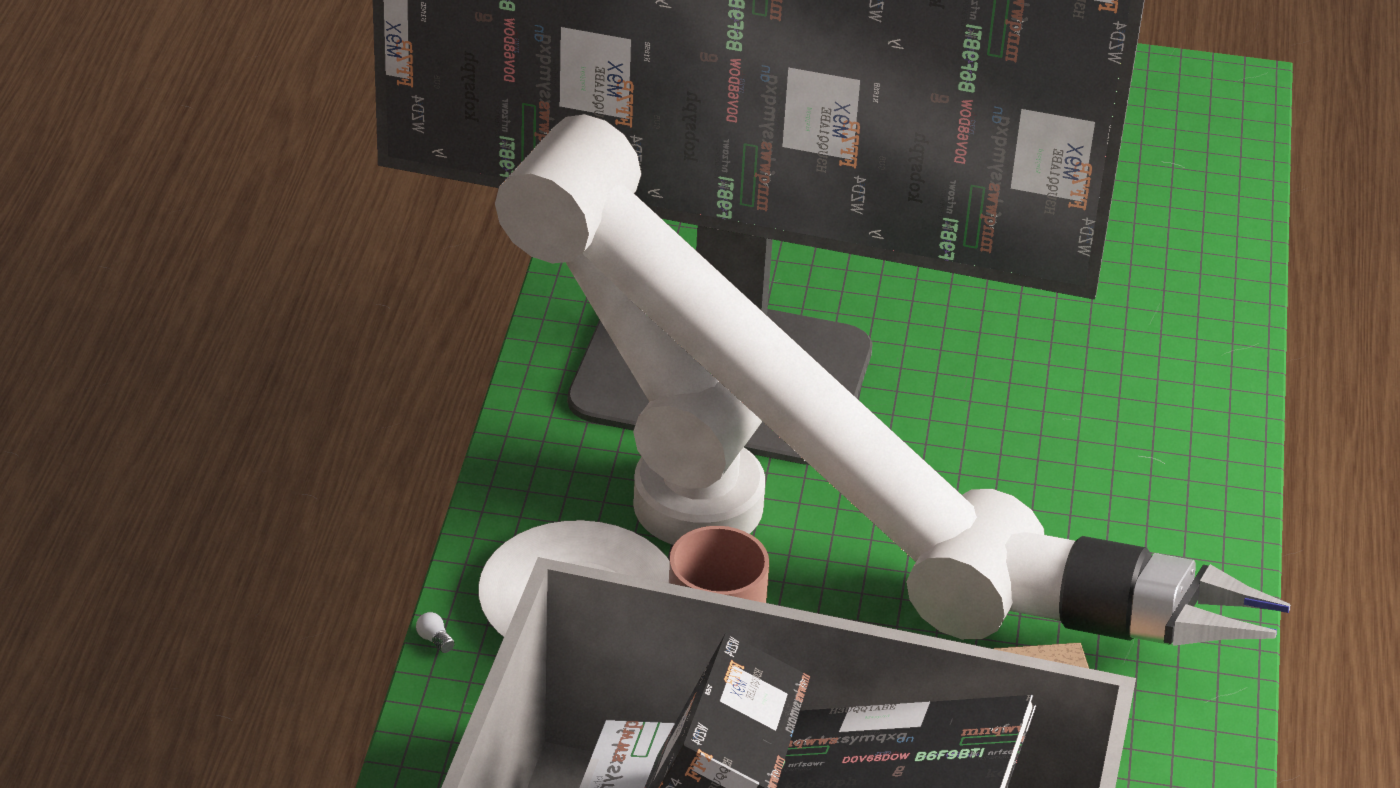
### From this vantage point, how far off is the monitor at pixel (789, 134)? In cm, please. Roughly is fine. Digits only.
226

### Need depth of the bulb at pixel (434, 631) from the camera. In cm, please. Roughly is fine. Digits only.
218

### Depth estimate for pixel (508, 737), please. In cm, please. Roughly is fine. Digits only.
199

